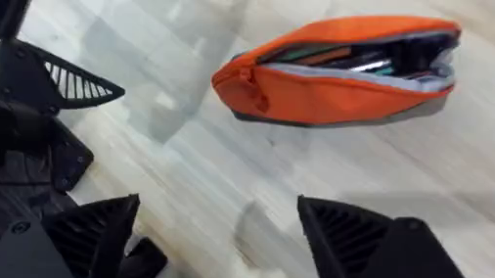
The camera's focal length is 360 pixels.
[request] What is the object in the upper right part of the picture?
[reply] An open orange pencil case
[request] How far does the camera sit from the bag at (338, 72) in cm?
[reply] 32.0
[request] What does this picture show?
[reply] It shows a black robotic gripper above a light surface where an unzipped orange pencil case is lying.
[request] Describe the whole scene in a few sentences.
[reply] An open orange zippered pouch filled with pens or similar items lies on a pale, wood-like surface. Black ribbed gripper fingers reach in from the bottom edge, and more dark mechanical parts show at the left. Soft shadows fall across the surface.
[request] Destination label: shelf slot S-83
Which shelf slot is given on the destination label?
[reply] The destination label gives shelf slot S-83.
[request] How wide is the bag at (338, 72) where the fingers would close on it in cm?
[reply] 9.7
